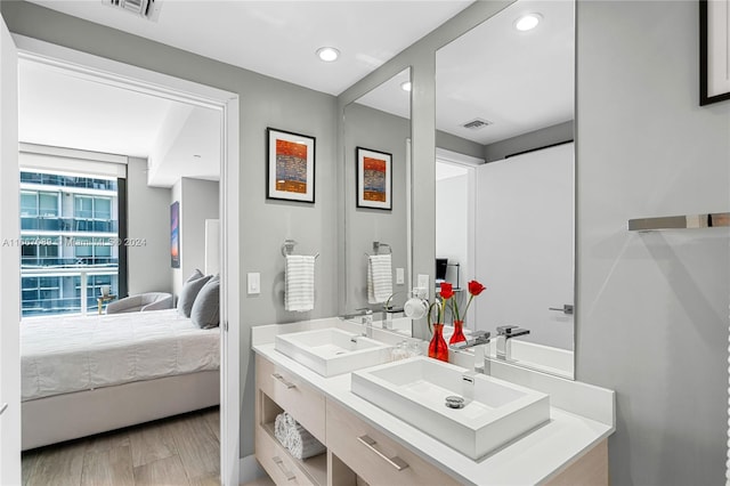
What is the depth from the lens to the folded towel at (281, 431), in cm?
193.5
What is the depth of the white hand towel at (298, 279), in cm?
224.8
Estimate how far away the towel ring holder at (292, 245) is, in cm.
228.9
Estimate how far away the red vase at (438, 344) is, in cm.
166.8
